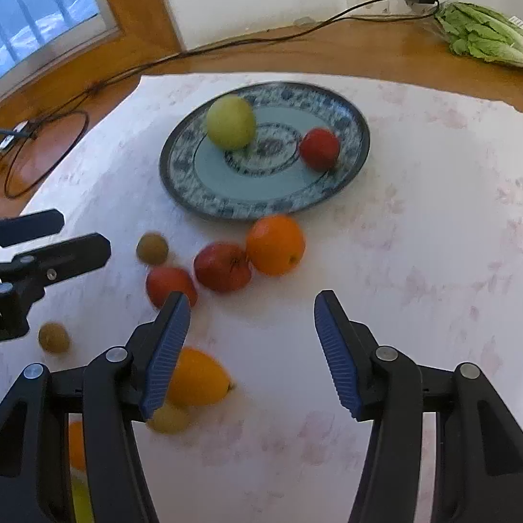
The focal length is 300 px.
Prompt: If a cloth is pulled across the picture starting from the left edge, which gets covered first: the small red fruit @ (321, 146) or the green apple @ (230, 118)?
(1) the green apple
(2) the small red fruit
Response: 1

Prompt: From the camera's view, which way should the green apple not be slid if it is meant to get closer to the small red fruit @ (321, 146) sideways: left or right?
(1) right
(2) left
Response: 2

